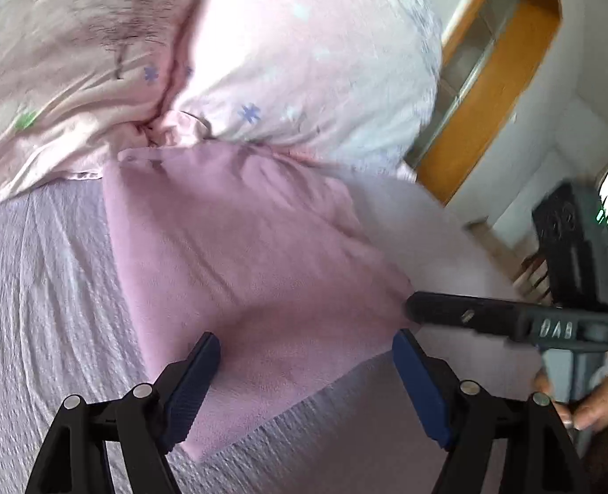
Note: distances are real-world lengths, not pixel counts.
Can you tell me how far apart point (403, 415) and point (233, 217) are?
0.207m

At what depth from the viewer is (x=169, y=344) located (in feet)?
0.430

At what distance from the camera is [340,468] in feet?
0.416

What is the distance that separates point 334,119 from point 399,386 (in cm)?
28.4

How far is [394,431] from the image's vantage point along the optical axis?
15.9 centimetres

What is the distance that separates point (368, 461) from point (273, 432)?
7.0 cm

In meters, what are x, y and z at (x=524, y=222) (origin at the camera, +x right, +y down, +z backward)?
(3.168, -0.407, -2.980)

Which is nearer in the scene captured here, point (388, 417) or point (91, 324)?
point (91, 324)

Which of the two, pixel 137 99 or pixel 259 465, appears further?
pixel 137 99

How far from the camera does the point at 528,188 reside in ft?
9.183

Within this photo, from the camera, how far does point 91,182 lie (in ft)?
0.624

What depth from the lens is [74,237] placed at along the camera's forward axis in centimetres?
15.9

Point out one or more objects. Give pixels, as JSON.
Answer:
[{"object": "bed", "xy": [34, 294]}]

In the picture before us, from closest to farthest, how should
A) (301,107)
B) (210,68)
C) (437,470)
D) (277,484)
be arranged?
(277,484)
(437,470)
(210,68)
(301,107)

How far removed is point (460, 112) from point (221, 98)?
1.584 m

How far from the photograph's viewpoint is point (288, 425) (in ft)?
0.451

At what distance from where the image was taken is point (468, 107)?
4.004 feet

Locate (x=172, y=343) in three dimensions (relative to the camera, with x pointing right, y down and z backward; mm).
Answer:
(-73, 53, -132)
